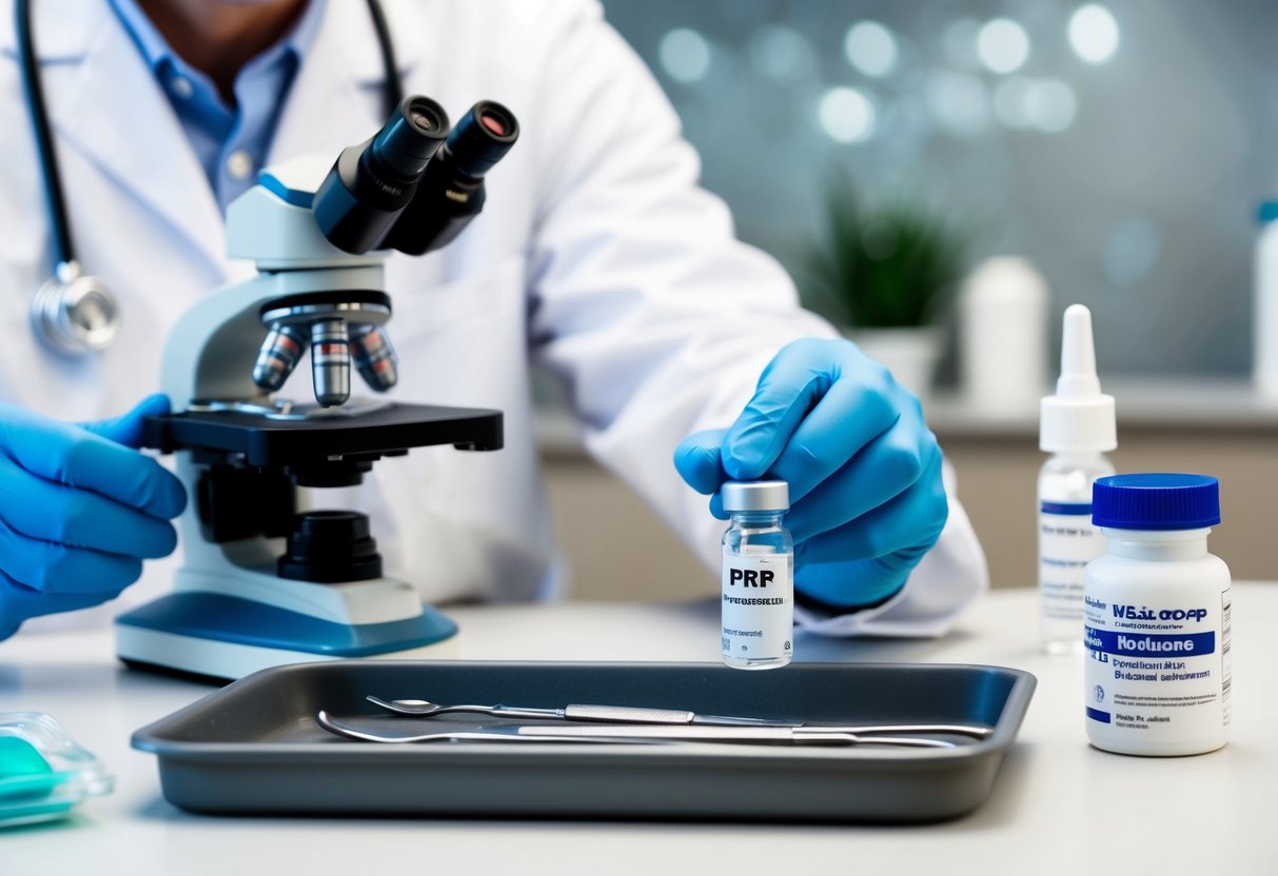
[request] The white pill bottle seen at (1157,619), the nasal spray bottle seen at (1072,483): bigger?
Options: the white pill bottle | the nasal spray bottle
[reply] the nasal spray bottle
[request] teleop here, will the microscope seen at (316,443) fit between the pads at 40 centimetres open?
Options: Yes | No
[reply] Yes
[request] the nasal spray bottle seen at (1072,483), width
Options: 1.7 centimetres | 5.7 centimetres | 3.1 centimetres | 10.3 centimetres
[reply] 3.1 centimetres
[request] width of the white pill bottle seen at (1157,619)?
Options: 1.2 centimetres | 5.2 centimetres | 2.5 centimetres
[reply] 5.2 centimetres
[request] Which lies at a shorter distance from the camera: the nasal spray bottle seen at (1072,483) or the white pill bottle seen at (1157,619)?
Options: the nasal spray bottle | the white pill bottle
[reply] the white pill bottle
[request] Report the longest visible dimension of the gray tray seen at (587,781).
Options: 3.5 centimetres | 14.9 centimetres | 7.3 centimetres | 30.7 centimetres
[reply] 30.7 centimetres
